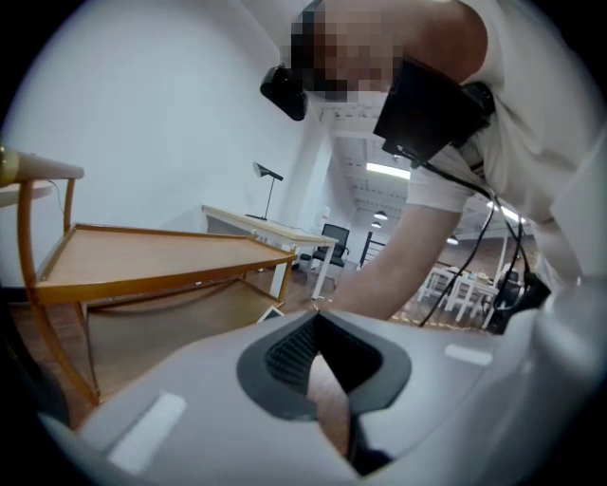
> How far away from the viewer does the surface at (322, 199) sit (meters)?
3.17 m, roughly.
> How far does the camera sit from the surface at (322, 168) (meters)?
It's roughly 2.20 m from the lens.
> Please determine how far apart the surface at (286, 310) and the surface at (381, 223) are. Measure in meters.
They're about 4.68 m apart.
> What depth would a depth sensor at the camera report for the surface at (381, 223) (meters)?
4.70 m from the camera.
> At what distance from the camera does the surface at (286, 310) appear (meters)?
It's about 1.20 m away.
